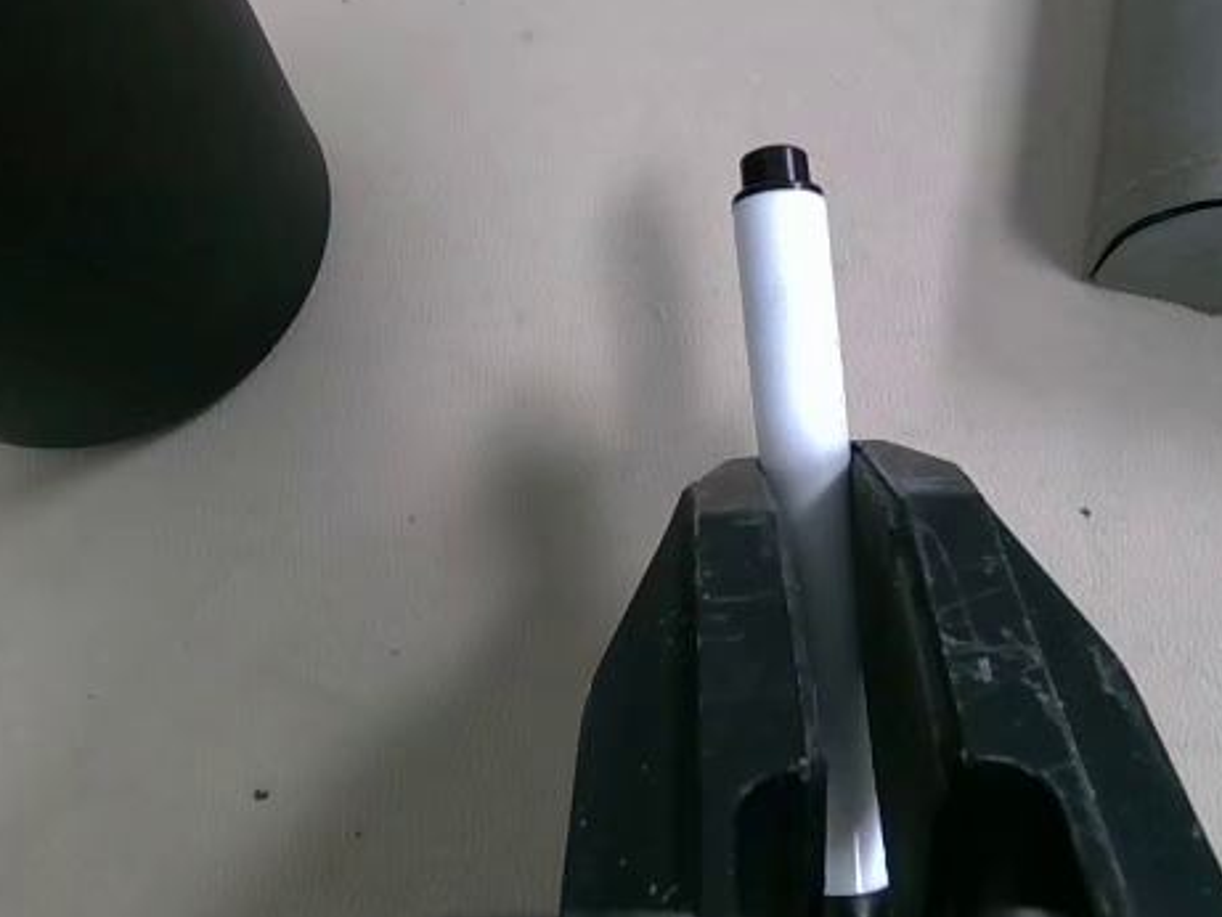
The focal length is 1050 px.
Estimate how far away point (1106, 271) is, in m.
0.13
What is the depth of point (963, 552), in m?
0.07
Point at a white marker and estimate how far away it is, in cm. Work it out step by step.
Pixel: (783, 239)
Opposite edges: (772, 146), (850, 895)
Size in pixels = sqrt((850 - 772)**2 + (895 - 146)**2) = 753 px
Physical size ~ 6.6 cm
Depth = focal length * physical size / size in pixels = 1050 * 6.6 / 753 = 9.2 cm
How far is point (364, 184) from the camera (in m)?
0.14
